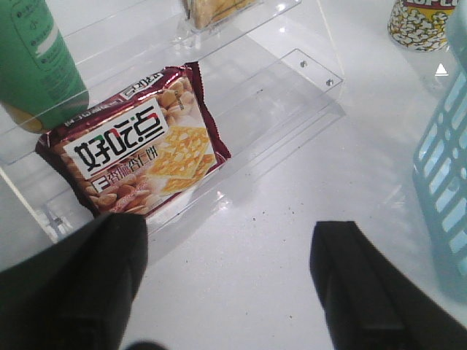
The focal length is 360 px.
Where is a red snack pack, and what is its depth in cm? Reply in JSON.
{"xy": [144, 145], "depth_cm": 30.5}
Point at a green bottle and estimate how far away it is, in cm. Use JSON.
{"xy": [39, 76], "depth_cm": 26.1}
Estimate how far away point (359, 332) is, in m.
0.07
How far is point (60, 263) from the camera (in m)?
0.08
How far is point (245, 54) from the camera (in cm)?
50.6
